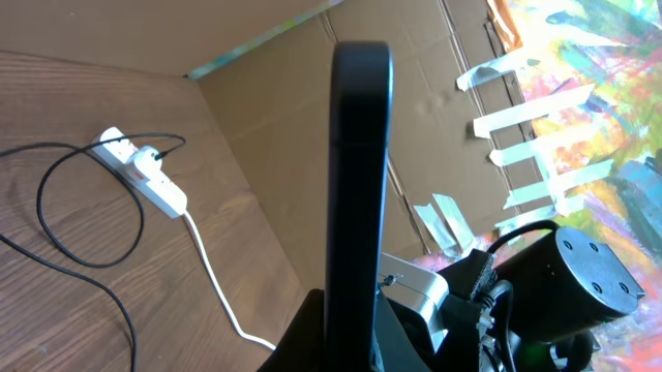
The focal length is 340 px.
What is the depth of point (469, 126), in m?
0.991
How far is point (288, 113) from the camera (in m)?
1.035
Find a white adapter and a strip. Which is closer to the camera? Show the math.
White adapter: at (131, 160), depth ≈ 58.8 cm
Strip: at (573, 97), depth ≈ 94.8 cm
Compare the depths: 58.8 < 94.8
Closer: white adapter
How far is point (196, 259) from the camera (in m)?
0.702
